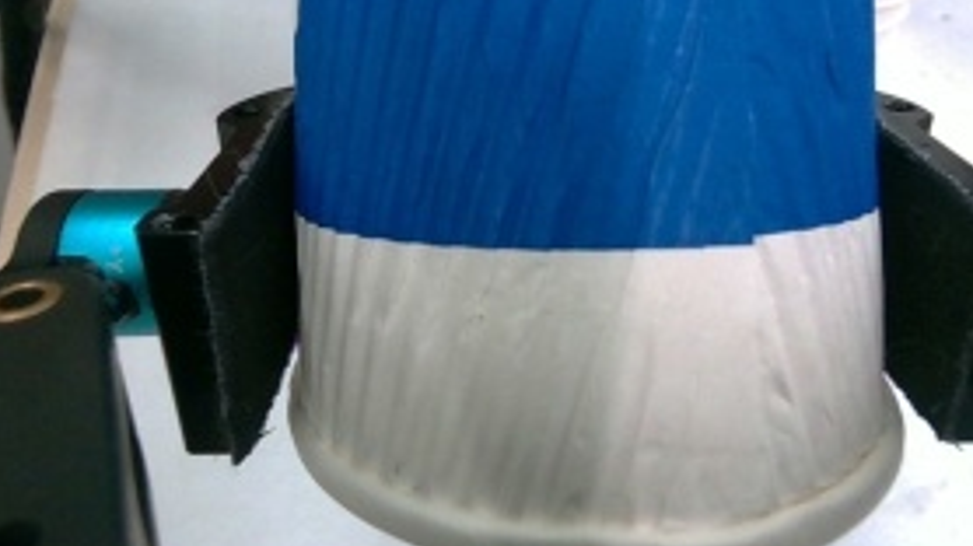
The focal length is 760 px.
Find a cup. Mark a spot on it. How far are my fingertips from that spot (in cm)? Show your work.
Where the fingertips would meet: at (563, 222), depth ≈ 11.2 cm
Cup: at (586, 110), depth ≈ 6.6 cm
Ahead = object depth - fingertip depth = 6.6 - 11.2 = -4.6 cm
Right of the fingertips ≈ -0.2 cm
Down from the fingertips ≈ -1.2 cm
Distance = sqrt(ahead^2 + right^2 + down^2) = sqrt((-4.6)^2 + (-0.2)^2 + (-1.2)^2) = 4.8 cm
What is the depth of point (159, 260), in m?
0.074
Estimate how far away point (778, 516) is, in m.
0.070
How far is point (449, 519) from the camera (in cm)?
7.0
